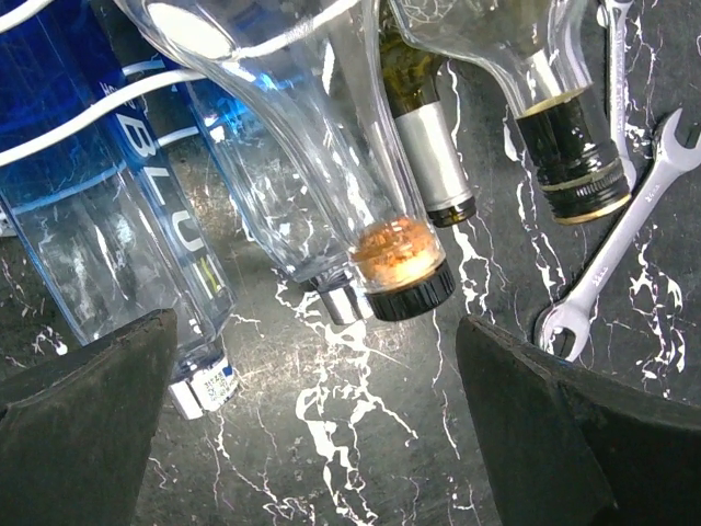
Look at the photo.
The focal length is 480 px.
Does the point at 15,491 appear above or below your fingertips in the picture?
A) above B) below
B) below
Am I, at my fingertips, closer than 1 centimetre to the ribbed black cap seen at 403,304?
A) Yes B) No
B) No
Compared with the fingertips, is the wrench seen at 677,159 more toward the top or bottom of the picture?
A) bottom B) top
B) top
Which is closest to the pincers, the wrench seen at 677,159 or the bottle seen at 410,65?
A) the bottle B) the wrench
A) the bottle
